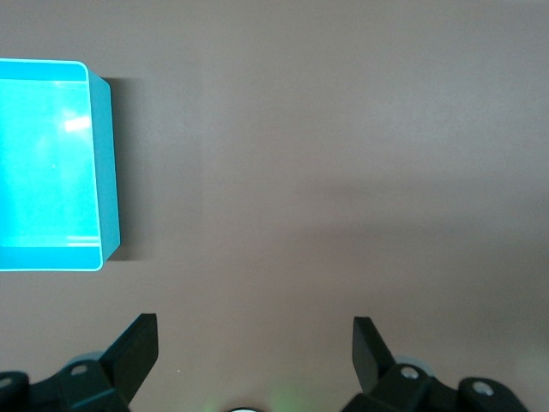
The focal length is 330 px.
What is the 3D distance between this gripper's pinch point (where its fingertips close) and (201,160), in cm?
49.6

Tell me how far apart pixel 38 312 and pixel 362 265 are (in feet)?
2.138

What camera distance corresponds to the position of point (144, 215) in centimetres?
62.9

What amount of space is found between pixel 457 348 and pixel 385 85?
58.4 cm

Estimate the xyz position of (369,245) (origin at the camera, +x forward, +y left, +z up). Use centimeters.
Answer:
(67.0, -18.6, -7.2)

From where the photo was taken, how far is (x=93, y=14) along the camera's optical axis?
56.0cm

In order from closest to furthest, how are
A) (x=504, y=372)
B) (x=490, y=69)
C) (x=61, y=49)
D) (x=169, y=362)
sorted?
1. (x=61, y=49)
2. (x=490, y=69)
3. (x=169, y=362)
4. (x=504, y=372)

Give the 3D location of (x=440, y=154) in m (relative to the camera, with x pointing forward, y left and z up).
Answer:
(0.646, -0.319, 0.107)

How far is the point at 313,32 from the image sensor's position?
58.9cm

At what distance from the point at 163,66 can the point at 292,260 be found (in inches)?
16.98

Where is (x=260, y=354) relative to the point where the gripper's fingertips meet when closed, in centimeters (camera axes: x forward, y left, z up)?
(53.5, 2.5, -24.2)

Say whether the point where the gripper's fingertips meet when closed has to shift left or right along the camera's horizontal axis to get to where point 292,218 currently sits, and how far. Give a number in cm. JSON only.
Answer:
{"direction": "right", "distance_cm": 4.1}

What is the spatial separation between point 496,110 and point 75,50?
779 millimetres

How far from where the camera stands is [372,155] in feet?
2.091

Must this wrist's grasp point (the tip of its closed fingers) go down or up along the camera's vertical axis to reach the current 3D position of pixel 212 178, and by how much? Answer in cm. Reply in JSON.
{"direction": "up", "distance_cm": 12.0}

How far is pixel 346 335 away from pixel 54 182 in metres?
0.648

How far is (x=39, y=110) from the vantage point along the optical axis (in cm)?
58.3

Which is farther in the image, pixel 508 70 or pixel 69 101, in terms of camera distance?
pixel 508 70

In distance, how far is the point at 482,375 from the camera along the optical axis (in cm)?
74.7

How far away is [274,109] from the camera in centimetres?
60.9

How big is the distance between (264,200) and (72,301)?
42.9 centimetres

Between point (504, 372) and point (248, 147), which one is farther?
point (504, 372)

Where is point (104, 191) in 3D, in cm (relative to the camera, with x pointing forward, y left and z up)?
(55.6, 29.1, 3.0)

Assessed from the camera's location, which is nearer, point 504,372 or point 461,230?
point 461,230

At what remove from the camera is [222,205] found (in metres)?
0.635

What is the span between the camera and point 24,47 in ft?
1.845

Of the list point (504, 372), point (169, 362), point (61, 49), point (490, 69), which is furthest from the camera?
point (504, 372)
